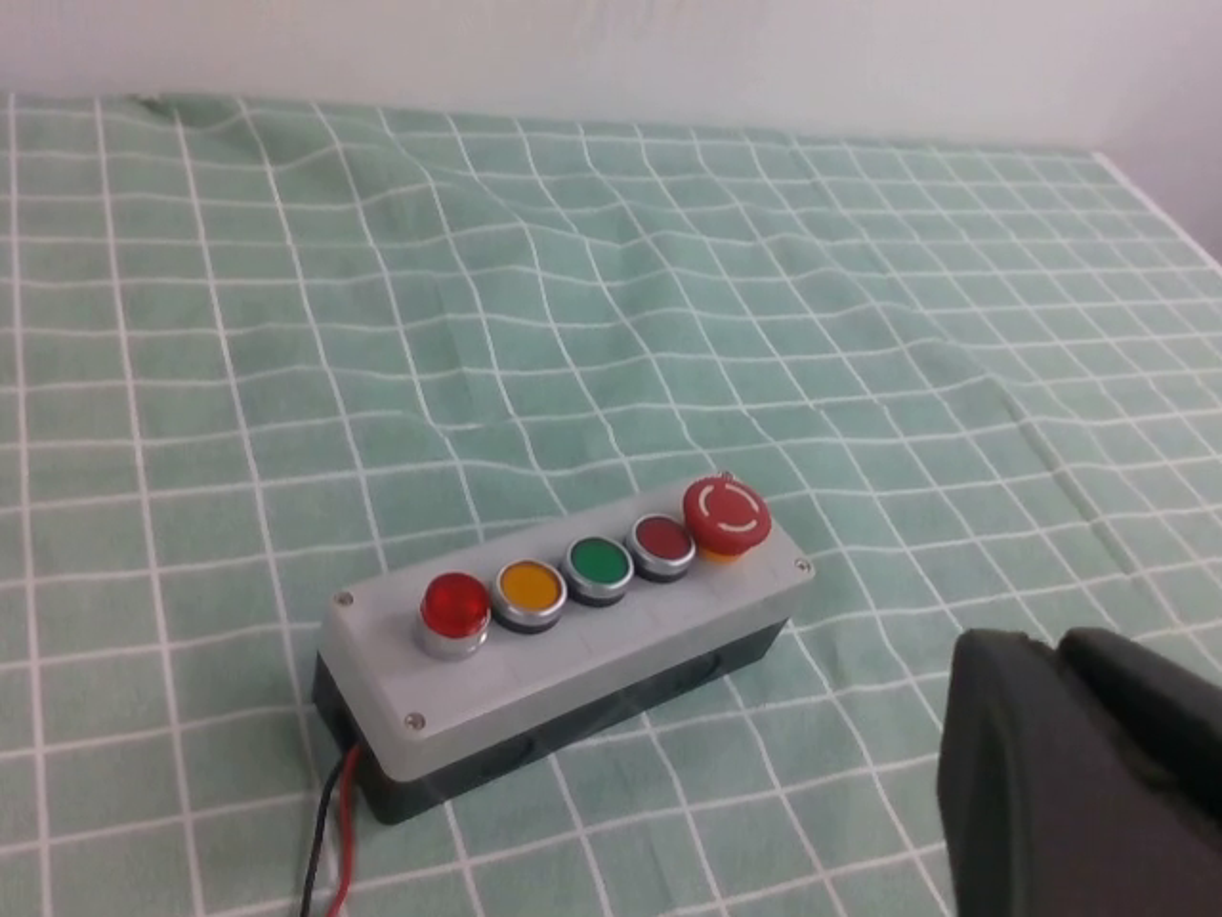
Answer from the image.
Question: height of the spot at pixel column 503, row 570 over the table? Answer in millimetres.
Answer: approximately 75 mm

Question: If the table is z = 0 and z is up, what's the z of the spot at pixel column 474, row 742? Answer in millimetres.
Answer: approximately 43 mm

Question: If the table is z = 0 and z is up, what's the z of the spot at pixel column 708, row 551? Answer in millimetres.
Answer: approximately 70 mm

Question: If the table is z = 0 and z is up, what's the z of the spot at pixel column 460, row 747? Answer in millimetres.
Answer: approximately 45 mm

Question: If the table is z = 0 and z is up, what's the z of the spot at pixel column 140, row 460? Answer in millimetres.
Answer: approximately 0 mm

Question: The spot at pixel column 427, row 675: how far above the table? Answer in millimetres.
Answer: approximately 63 mm

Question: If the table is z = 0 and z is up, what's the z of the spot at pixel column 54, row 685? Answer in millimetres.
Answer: approximately 0 mm

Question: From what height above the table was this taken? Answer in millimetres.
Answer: approximately 412 mm

